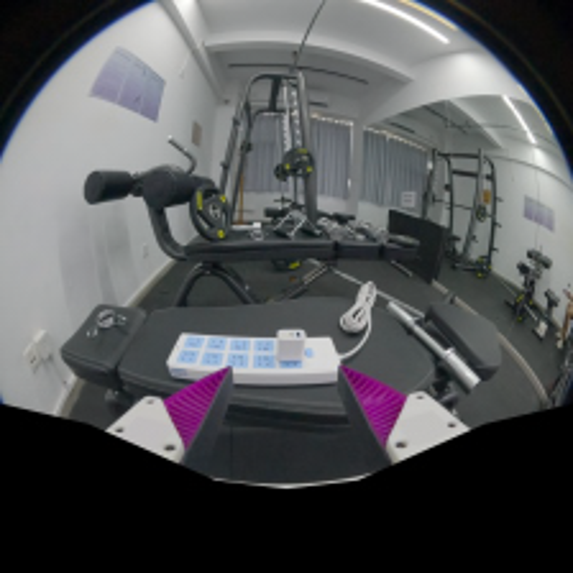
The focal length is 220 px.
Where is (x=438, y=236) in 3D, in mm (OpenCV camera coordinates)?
(1707, -552, 2046)

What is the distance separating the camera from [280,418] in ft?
1.024

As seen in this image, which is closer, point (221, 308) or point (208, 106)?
point (221, 308)

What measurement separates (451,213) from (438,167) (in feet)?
3.655

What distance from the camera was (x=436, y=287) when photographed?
2135 millimetres

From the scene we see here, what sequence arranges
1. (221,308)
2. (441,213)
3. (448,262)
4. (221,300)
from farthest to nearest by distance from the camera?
(441,213) → (448,262) → (221,300) → (221,308)

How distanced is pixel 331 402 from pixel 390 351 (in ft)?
0.671

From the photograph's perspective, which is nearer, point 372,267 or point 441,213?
point 372,267

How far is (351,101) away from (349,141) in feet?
3.292

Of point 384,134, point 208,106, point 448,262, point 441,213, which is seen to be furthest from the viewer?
point 441,213

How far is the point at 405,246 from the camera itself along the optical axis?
1.004 metres

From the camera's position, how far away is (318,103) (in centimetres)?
316.7

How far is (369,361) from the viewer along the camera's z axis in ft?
1.350

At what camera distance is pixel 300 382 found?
34.7 cm

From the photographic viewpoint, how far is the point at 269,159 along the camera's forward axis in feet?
12.788

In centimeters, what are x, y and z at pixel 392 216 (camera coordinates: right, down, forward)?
(155.3, -102.1, 291.7)

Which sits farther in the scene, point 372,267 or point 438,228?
point 372,267

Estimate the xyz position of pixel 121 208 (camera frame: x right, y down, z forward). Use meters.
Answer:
(-1.107, -0.517, 1.118)

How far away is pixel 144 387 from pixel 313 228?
36.90 inches

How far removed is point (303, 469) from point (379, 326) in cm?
56.2

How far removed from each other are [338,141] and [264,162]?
1619 millimetres

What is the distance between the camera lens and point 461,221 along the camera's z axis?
3.609m

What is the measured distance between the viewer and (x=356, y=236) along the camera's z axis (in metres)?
1.054
